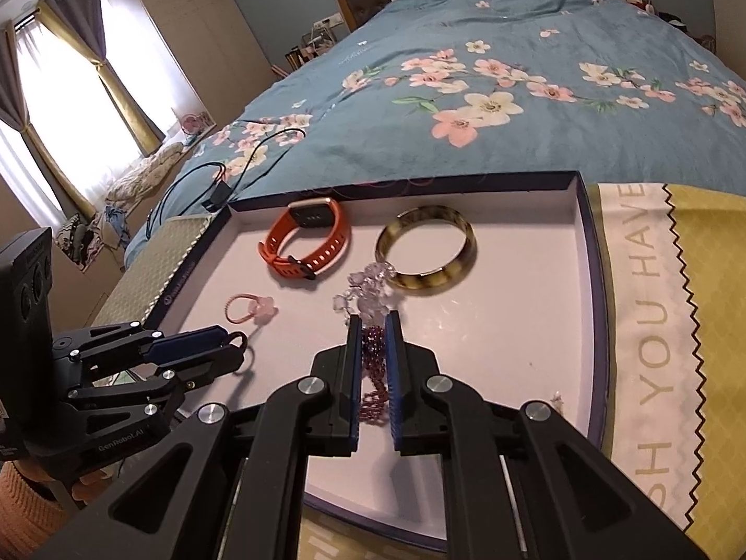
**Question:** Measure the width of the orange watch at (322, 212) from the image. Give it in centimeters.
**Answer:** 6.6 centimeters.

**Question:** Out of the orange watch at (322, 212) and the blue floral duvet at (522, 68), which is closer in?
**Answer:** The orange watch.

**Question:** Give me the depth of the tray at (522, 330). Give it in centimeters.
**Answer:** 14.0 centimeters.

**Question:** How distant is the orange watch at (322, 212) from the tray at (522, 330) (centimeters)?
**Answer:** 16.2 centimeters.

